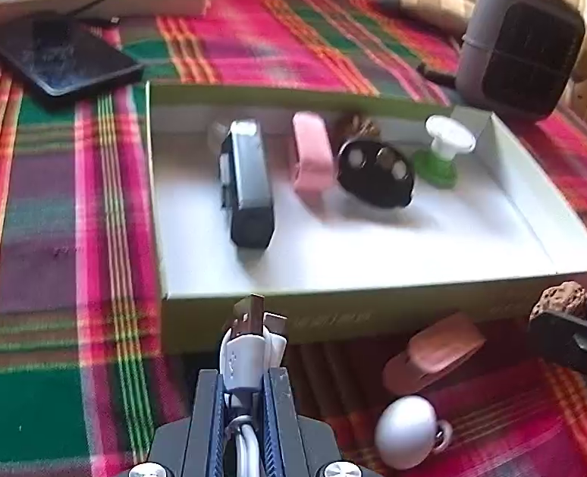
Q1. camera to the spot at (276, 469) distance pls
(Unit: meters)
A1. 0.077 m

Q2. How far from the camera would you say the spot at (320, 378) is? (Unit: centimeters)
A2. 17.8 cm

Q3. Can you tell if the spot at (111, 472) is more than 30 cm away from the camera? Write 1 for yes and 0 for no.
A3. 0

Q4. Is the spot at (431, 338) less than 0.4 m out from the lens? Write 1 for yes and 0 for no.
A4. 1

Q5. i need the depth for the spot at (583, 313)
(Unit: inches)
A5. 6.7 in

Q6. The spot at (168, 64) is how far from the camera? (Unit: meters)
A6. 0.321 m

